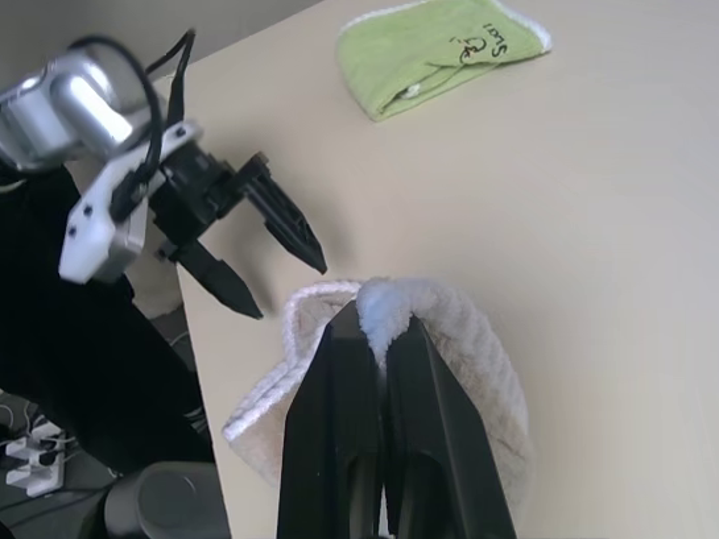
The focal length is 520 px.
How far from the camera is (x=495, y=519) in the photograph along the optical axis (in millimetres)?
73

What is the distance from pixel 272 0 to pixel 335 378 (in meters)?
1.171

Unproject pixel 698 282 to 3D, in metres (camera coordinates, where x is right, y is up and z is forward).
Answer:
(0.207, -0.008, 0.328)

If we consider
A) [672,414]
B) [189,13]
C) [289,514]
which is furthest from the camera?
[189,13]

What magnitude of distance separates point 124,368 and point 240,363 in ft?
1.790

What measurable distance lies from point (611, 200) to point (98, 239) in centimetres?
34.2

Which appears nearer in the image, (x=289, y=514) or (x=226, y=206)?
(x=289, y=514)

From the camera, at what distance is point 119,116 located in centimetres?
31.8

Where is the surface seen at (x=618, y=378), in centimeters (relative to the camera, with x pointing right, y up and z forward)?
(15.0, -6.4, 30.8)

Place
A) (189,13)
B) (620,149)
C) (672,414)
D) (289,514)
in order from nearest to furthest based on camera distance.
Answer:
(289,514) → (672,414) → (620,149) → (189,13)

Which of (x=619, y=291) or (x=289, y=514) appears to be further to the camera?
(x=619, y=291)

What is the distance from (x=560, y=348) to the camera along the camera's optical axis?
32.7 cm

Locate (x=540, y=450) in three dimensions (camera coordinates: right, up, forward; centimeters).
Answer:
(10.1, -10.2, 29.4)

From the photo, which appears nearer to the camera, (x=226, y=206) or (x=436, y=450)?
(x=436, y=450)

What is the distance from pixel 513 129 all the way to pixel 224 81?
371mm

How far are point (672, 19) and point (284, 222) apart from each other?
0.393m

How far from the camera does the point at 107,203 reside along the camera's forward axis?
292 mm

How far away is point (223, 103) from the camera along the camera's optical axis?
610mm

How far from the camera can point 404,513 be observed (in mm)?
84

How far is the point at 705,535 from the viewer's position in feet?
0.837

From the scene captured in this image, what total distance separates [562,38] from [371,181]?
23.2 cm

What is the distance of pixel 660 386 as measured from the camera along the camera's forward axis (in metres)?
0.299

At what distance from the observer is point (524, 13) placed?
545 millimetres
